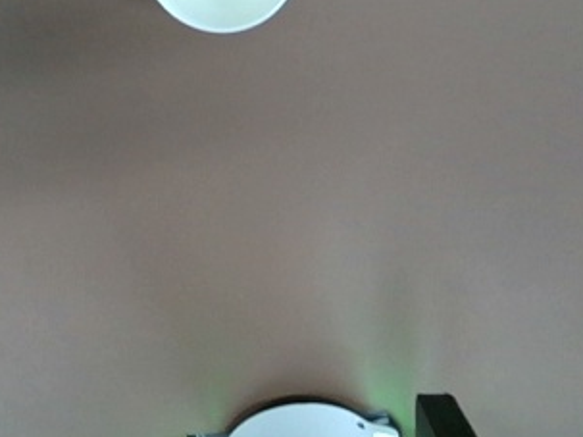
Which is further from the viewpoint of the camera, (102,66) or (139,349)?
(139,349)

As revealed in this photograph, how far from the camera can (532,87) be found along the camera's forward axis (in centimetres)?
51.0

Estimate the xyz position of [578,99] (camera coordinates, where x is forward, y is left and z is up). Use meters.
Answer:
(0.519, -0.197, 0.083)

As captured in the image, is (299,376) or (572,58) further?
(299,376)

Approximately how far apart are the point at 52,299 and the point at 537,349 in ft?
1.37

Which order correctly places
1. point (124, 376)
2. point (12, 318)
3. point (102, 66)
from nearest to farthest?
point (102, 66) < point (12, 318) < point (124, 376)

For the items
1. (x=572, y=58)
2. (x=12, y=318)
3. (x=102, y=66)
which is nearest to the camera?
(x=102, y=66)

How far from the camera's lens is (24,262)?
566 mm

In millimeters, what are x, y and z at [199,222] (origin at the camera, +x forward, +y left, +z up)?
(557, 69, -2)

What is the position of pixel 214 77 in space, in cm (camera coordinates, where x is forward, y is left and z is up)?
(48.2, 5.1, 9.2)

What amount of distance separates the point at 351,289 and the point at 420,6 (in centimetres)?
24.6

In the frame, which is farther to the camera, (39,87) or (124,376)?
(124,376)

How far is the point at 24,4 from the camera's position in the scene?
437 mm

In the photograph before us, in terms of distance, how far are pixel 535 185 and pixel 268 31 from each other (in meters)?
0.24

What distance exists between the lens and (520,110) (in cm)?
52.1

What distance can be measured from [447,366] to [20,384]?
0.38 meters

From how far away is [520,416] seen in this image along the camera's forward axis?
74.6cm

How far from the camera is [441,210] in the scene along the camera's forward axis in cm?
57.2

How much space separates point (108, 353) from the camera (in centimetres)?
63.9

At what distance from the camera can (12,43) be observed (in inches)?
17.78

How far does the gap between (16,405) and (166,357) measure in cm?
14.9

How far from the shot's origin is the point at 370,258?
596 mm

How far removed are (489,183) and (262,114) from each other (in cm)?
18.0
